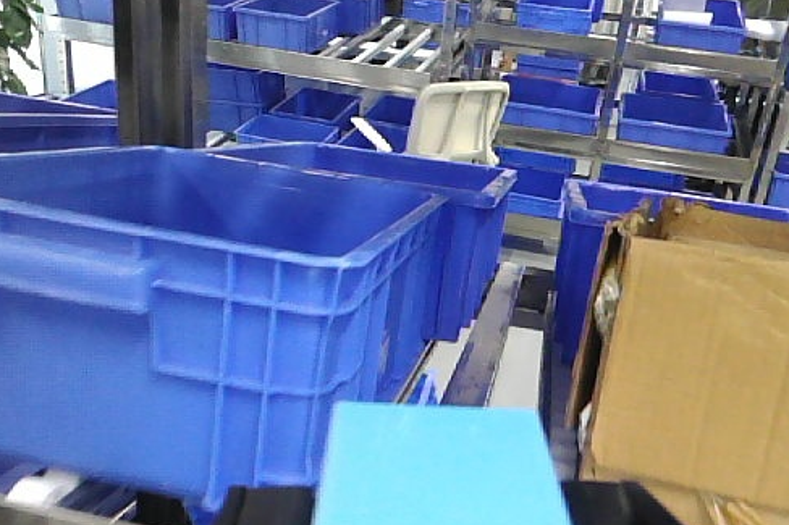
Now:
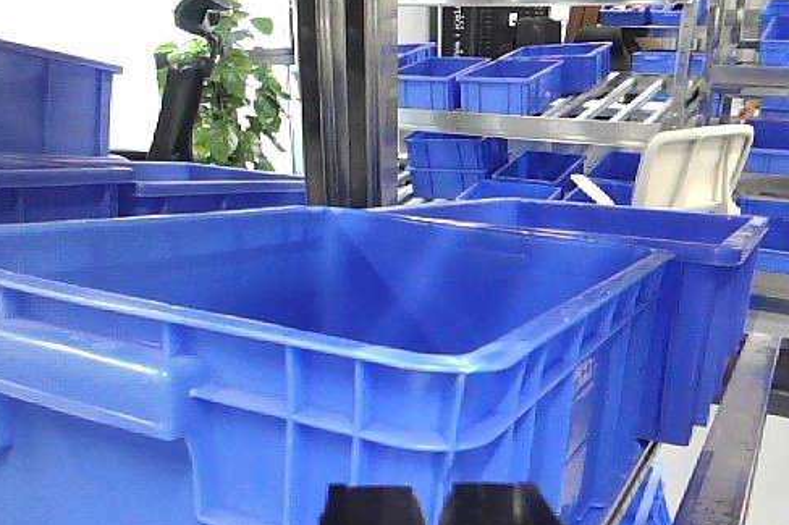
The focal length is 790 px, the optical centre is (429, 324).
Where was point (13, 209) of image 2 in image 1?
out of view
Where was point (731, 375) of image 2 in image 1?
[487, 293]
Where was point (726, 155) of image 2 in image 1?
[487, 108]
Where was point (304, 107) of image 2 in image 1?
[122, 49]
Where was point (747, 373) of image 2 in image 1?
[499, 291]
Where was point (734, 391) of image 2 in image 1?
[489, 304]
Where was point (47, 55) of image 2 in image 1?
out of view
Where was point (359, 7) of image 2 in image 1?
out of view
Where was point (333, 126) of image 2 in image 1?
[149, 68]
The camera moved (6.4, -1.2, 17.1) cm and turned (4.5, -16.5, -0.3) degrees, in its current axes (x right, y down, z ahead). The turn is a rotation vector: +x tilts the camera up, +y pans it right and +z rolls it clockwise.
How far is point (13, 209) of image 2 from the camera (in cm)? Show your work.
In image 1: out of view, so can't triangulate
Depth by eye ~ 69.3 cm
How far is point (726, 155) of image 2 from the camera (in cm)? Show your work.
In image 1: (487, 108)
Lens distortion: small
Without the rotation = (487, 108) rotated by (-4.5, 16.5, 0.3) degrees = (725, 163)
Shift in y = 163 - 155 = 8 px, too small to triangulate
Depth by eye ~ 226.3 cm
